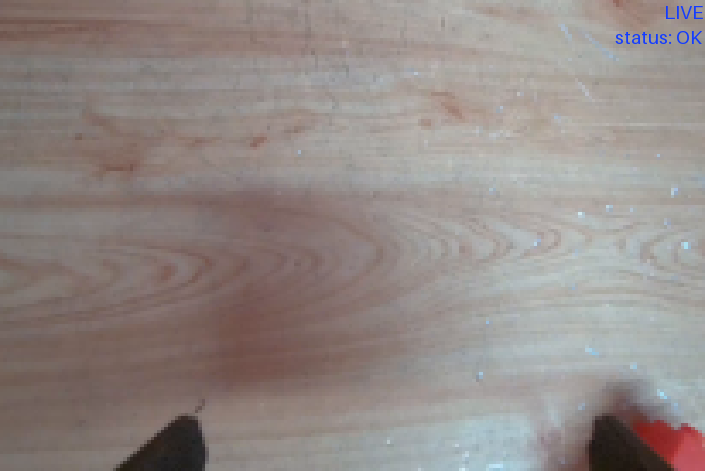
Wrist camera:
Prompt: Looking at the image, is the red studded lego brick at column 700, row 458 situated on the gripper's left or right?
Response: To bring the tool in line with the red studded lego brick at column 700, row 458, nudge it right.

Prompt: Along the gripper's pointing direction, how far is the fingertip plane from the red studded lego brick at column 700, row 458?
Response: The axial distance from the jaws to the red studded lego brick at column 700, row 458 is 1.5 inches.

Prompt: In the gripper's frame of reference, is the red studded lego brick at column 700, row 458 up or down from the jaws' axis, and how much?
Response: In the gripper's frame, the red studded lego brick at column 700, row 458 sits relative to its pointing line, up or down, at 2.7 inches down.

